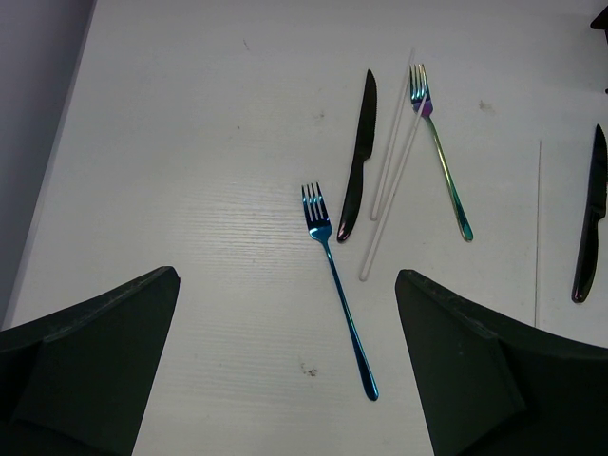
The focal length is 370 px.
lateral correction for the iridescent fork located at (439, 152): right
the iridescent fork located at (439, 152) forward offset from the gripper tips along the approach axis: 10 inches
